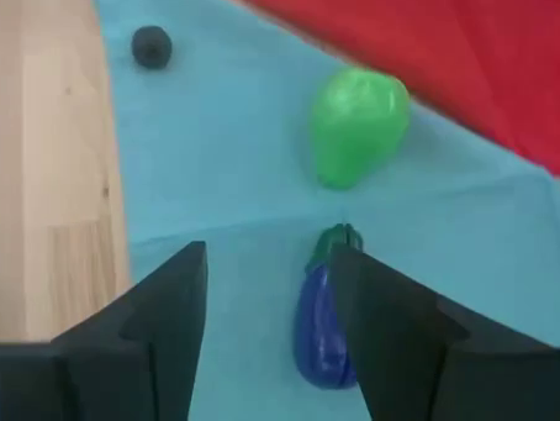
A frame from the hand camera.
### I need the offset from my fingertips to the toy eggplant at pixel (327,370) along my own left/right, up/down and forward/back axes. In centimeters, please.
right: 2.8 cm, down: 7.4 cm, forward: 3.7 cm

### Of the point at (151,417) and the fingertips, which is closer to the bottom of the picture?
the point at (151,417)

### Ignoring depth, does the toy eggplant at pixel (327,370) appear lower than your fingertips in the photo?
yes

